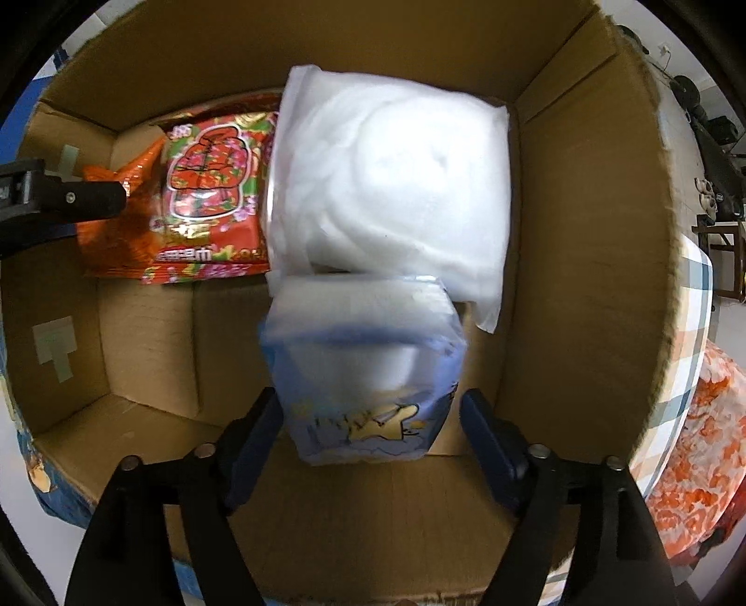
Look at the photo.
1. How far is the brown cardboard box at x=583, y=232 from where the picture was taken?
9.3 centimetres.
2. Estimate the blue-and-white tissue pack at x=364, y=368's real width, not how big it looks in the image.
6.7 centimetres.
